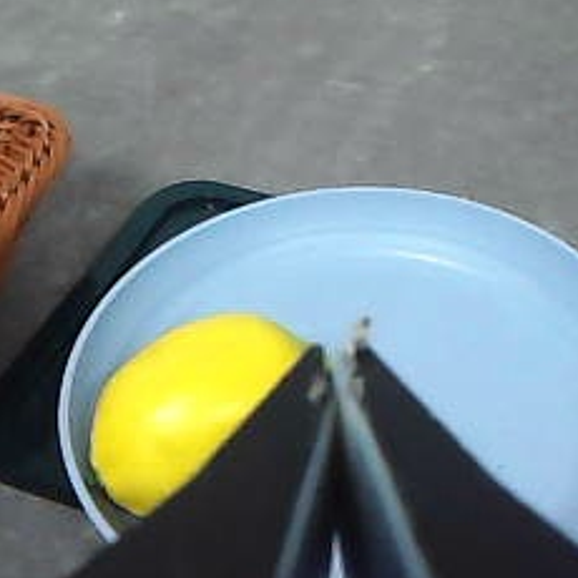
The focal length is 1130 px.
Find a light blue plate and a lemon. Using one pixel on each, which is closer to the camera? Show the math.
Light blue plate: pixel (508, 335), depth: about 41.7 cm
Lemon: pixel (179, 398), depth: about 33.7 cm
Comparison: 33.7 < 41.7
Closer: lemon
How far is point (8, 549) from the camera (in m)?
0.36
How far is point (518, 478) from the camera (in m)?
0.37
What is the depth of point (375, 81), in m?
0.57
